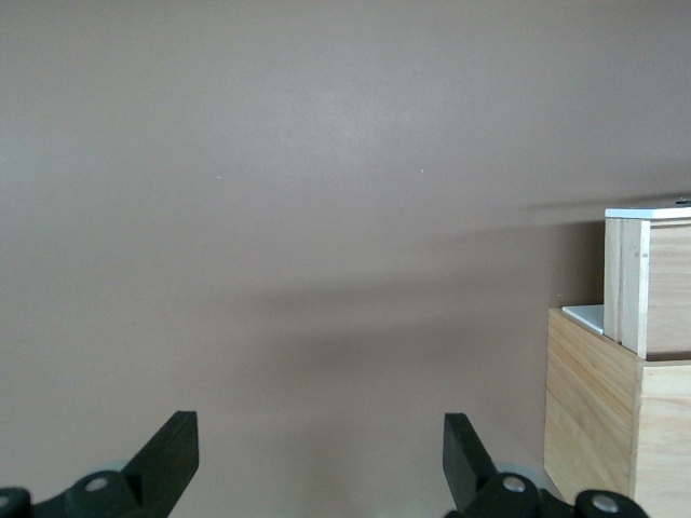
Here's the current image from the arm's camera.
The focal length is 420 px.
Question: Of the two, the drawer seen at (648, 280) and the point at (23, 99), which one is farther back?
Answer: the point at (23, 99)

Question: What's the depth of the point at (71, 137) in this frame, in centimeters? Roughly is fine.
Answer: about 56 cm

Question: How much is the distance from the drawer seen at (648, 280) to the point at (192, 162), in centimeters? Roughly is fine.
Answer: about 55 cm

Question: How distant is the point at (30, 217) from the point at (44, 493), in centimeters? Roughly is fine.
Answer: about 43 cm

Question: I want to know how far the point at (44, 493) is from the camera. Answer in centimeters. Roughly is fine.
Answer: about 65 cm

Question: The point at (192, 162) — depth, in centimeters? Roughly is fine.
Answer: about 56 cm

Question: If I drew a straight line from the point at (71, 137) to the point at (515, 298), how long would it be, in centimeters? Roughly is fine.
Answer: about 64 cm

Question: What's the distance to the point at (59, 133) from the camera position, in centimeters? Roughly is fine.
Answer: about 56 cm

